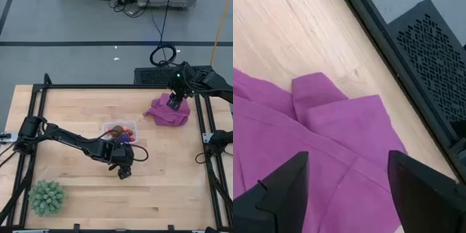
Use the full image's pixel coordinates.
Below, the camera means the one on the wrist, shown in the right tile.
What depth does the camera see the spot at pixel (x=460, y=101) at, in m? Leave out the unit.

0.665

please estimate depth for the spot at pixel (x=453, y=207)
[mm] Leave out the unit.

63

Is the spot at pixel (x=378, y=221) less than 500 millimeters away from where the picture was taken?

Yes

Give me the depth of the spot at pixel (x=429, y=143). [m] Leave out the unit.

0.319

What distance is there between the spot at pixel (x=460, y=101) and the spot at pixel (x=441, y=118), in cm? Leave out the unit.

39.8

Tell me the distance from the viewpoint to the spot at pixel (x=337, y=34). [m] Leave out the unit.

0.302

